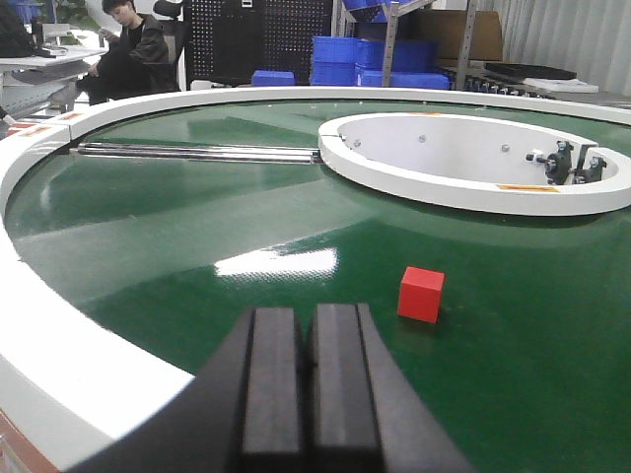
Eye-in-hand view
Depth of the surface at column 45, row 426 from the viewer?
Answer: About 30.6 centimetres
I want to know how far the surface at column 49, row 354 is from the surface at column 245, row 159.
Answer: About 64.8 centimetres
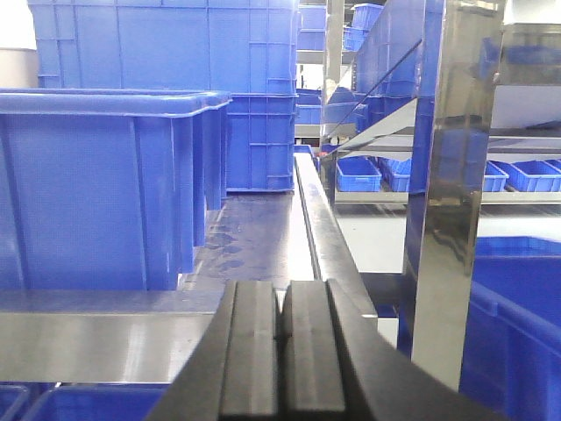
Depth of the surface at column 451, row 252 from the viewer?
Answer: About 30.7 centimetres
I want to know how far the surface at column 511, row 382 is from the surface at column 451, row 117.
Answer: About 28.8 centimetres
